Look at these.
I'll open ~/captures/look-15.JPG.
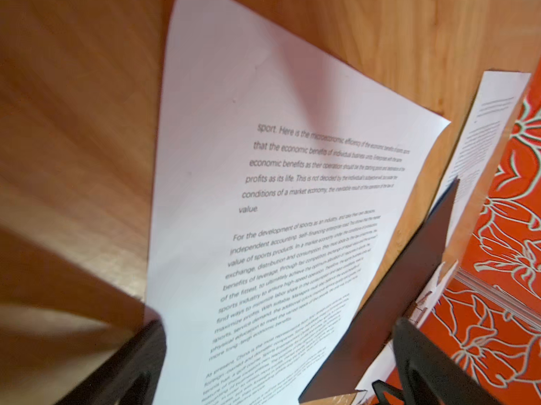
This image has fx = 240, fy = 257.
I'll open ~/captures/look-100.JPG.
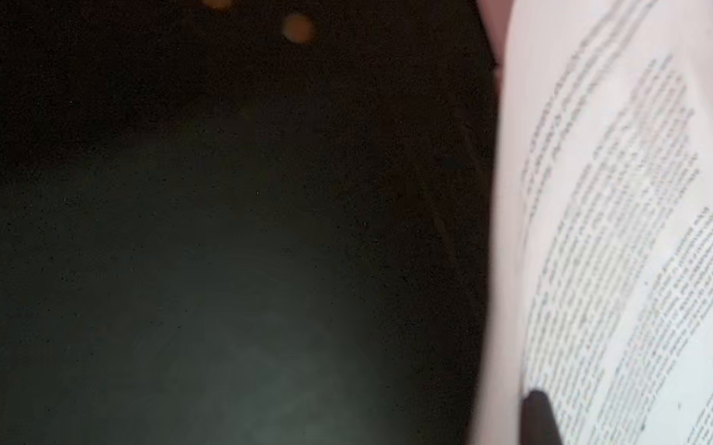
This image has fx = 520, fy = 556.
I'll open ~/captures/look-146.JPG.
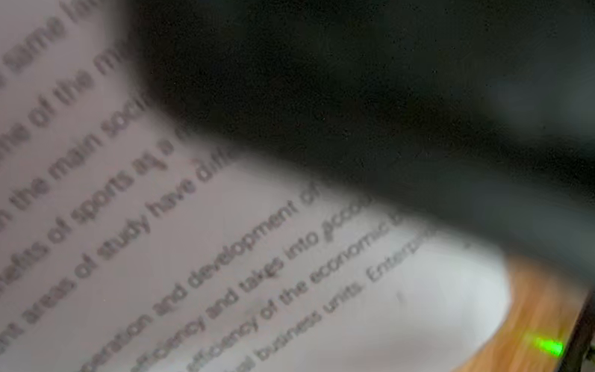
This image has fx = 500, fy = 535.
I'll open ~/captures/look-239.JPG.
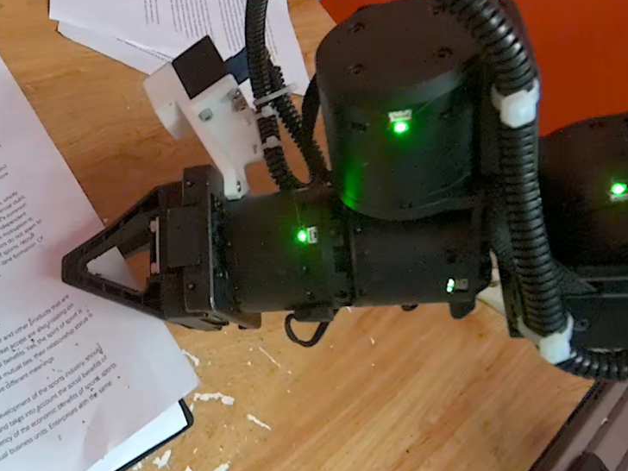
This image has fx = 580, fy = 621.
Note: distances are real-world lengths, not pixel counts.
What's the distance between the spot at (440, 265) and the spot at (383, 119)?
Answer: 7.8 centimetres.
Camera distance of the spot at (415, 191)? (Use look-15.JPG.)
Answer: 22.0 centimetres.
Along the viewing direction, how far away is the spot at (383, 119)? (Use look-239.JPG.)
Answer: 21.9 centimetres.
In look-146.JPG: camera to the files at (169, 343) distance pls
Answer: 10.2 centimetres.
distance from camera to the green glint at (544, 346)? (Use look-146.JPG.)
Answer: 25.1 centimetres.
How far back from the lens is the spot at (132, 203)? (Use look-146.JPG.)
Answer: 9.4 centimetres.
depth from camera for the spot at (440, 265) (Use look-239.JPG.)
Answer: 27.3 centimetres.
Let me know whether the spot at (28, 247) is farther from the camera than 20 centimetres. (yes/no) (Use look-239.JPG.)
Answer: Yes.
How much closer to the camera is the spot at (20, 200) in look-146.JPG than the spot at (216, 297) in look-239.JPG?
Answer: 18.9 centimetres.
